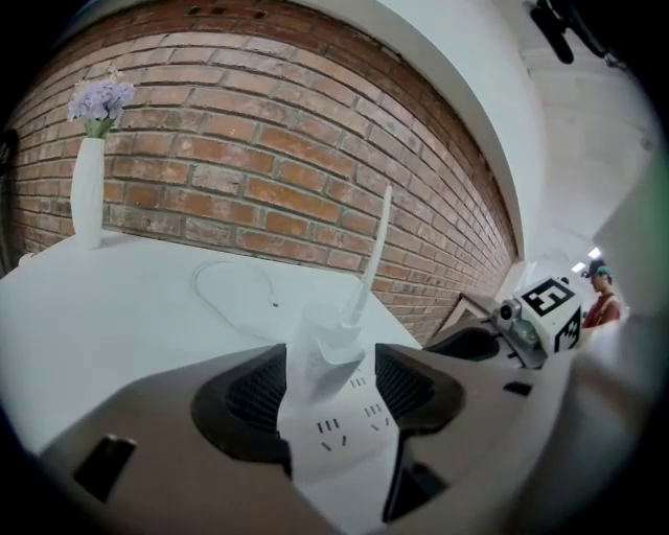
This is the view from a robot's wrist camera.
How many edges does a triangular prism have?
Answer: Nine edges.
How far is the surface at (230,204) from where the picture was taken (inches)? Return JSON.
Answer: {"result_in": 11.9}
Of the surface at (410,272) and the brick wall at (261,157), which sits deeper in the scene? Return JSON.
Answer: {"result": "surface at (410,272)"}
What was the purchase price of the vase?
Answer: The purchase price of the vase cannot be determined from the photo.
Which lies at a shorter distance from the camera: the surface at (355,391) or the surface at (456,198)? Return JSON.
Answer: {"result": "surface at (355,391)"}
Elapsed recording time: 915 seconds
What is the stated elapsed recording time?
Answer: The stated elapsed recording time is 915 seconds.
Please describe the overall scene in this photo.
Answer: A gripper with dark, ridged pads holds a white power strip with several sets of socket slots over a white surface. A white vase of purple flowers stands to the left, in front of a brick wall. On the right, a cube with a black and white marker pattern is visible, and a person in a red top appears in the background.
